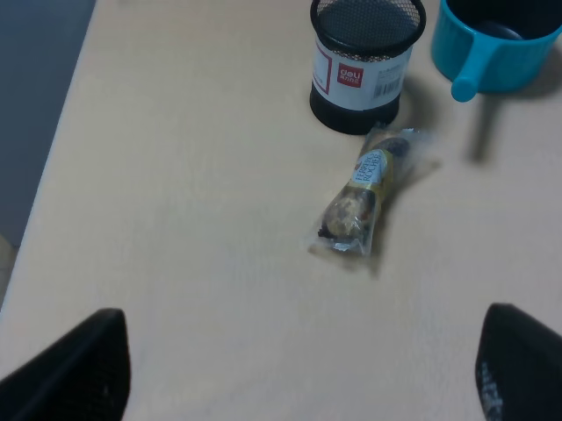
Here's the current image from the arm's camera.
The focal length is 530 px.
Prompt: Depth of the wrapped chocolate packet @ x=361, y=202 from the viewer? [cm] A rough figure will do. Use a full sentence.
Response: The wrapped chocolate packet @ x=361, y=202 lies at roughly 39 centimeters from the camera.

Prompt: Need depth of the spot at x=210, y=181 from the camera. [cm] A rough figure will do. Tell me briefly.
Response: The spot at x=210, y=181 sits 45 centimeters from the camera.

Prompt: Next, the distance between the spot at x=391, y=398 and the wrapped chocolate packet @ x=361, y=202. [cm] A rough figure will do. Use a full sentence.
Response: The actual distance between the spot at x=391, y=398 and the wrapped chocolate packet @ x=361, y=202 is close to 14 centimeters.

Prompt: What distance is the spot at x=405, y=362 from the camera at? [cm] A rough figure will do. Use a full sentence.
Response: Looking through the camera, the spot at x=405, y=362 is about 36 centimeters away.

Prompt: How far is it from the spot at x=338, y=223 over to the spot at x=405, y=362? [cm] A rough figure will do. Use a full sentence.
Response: The distance of the spot at x=338, y=223 from the spot at x=405, y=362 is about 11 centimeters.

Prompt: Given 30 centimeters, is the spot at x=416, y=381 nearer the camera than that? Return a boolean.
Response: False

